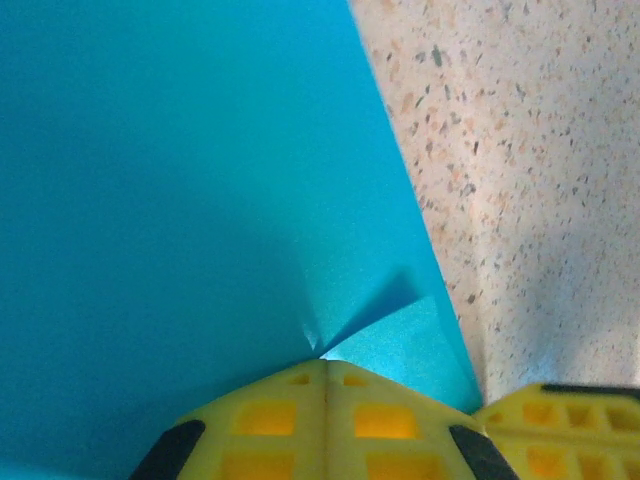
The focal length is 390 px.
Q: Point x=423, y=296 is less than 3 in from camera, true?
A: no
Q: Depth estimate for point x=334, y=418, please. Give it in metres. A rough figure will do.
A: 0.07 m
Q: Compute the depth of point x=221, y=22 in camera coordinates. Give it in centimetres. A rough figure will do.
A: 7 cm
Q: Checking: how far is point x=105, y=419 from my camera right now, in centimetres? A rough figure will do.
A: 7 cm
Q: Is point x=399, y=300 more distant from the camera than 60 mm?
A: yes
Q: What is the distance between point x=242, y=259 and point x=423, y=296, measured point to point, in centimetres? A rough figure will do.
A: 6 cm
